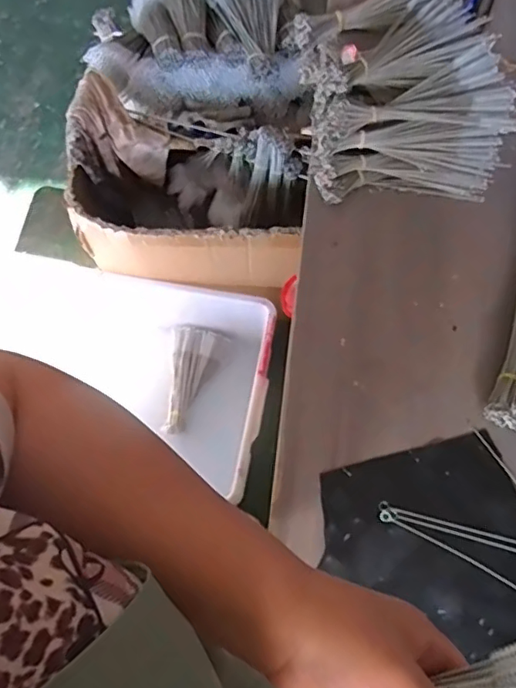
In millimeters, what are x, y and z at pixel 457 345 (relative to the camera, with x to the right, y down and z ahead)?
(231, 2, 651)

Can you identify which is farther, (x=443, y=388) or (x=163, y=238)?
(x=163, y=238)

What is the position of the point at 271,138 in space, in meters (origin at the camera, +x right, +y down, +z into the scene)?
(0.025, -0.353, 0.987)

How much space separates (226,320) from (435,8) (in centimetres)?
74.1

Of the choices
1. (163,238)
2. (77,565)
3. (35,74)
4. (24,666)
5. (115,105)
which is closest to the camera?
(24,666)

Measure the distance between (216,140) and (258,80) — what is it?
0.150 metres

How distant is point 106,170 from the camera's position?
106.9cm

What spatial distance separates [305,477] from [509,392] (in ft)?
0.759

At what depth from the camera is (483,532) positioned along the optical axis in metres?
0.583

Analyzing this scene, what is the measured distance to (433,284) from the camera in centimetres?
68.1

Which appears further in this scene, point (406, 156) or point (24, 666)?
point (406, 156)

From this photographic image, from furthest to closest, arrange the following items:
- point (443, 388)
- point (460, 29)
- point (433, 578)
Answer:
1. point (460, 29)
2. point (443, 388)
3. point (433, 578)

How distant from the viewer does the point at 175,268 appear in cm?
108.4

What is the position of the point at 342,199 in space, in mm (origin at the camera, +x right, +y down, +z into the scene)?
(105, -178, 704)

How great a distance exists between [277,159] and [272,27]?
0.917 feet

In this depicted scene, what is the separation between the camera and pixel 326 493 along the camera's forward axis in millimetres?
597

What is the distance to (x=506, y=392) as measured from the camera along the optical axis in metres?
0.591

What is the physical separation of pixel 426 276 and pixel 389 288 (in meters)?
0.048

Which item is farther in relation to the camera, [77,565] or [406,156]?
[406,156]

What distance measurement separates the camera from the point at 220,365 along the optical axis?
131.1 cm

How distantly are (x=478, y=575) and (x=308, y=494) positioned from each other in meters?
0.187

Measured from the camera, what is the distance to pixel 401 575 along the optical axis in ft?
1.878

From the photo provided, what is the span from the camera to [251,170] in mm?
1056
